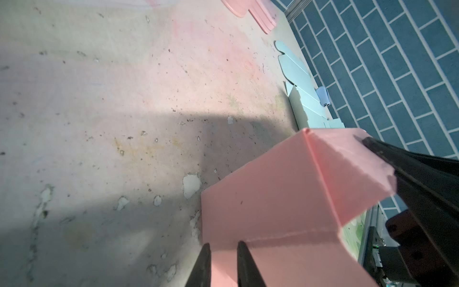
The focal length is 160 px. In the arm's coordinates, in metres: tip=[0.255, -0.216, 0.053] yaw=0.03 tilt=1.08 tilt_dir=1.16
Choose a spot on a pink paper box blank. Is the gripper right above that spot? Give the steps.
Pink paper box blank: at (284, 203)
Going straight down, the gripper lands at: (185, 248)
Offset right in the picture ≈ 0.007 m
Offset up in the picture ≈ 0.019 m
Picture right, in the arm's axes = (cos(yaw), sin(yaw)) = (cos(0.03), sin(0.03)) = (1.000, 0.030)
Picture up, in the arm's axes = (-sin(yaw), cos(yaw)) = (-0.030, 1.000)
Move = offset right * picture right + offset up * picture up = 0.007 * (1.000, 0.030) + 0.019 * (-0.030, 1.000) = (0.006, 0.019) m
New position = tip + move = (0.255, -0.216) + (0.006, 0.019) = (0.261, -0.197) m
Distance to move = sqrt(0.006^2 + 0.019^2) = 0.01992 m
Lined up (within 0.02 m)? 0.01992 < 0.02, so yes
